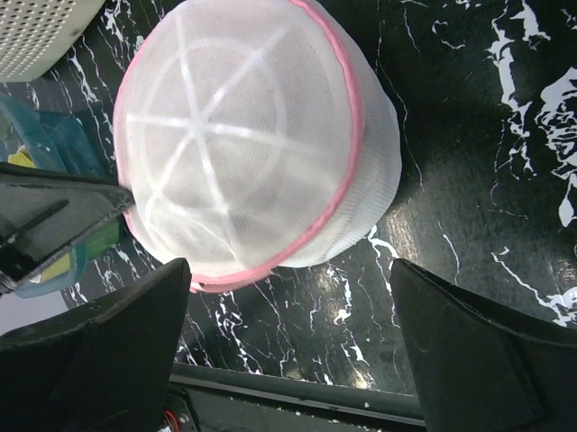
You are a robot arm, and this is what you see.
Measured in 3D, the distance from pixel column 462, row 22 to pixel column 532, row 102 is 6.0cm.
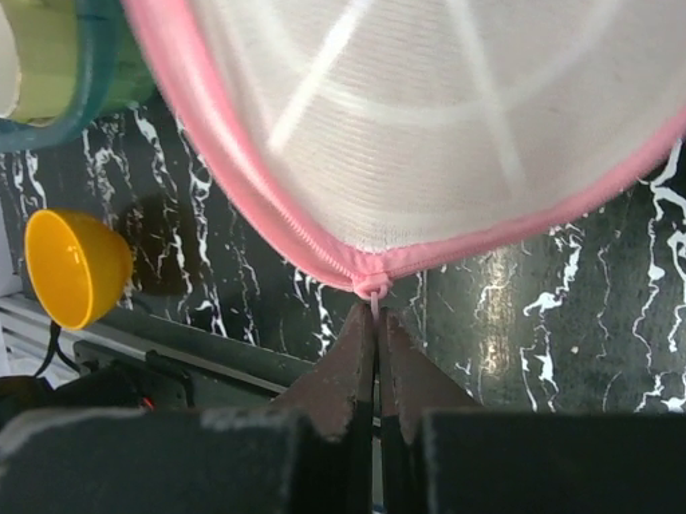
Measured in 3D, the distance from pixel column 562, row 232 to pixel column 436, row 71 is 18.2cm.
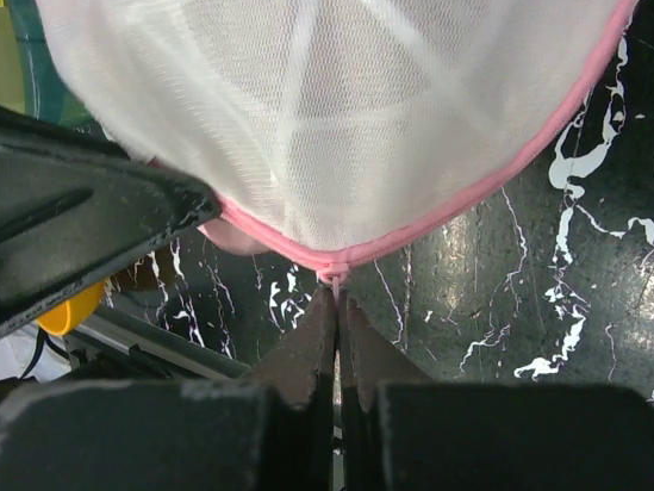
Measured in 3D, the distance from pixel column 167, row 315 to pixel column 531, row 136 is 37.4cm.
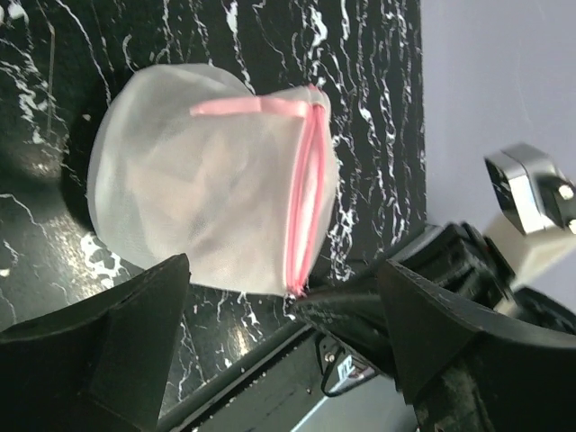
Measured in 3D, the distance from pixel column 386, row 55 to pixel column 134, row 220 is 44.8cm.
